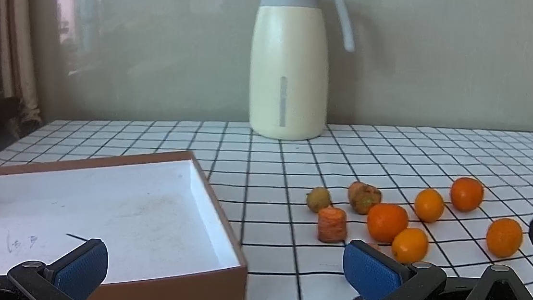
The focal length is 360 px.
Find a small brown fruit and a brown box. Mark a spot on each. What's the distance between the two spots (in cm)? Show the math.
Small brown fruit: at (364, 196), depth ≈ 34.8 cm
Brown box: at (177, 263), depth ≈ 28.7 cm
Gap across the image ≈ 18.8 cm
Depth gap = 34.8 − 28.7 = 6.1 cm
Distance = √(gap across the image² + depth gap²) = √(18.8² + 6.1²) = 19.8 cm
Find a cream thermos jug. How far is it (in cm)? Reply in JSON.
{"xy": [289, 52], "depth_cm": 54.0}
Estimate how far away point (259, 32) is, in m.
0.558
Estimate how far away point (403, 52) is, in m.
0.645
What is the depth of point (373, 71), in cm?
66.4
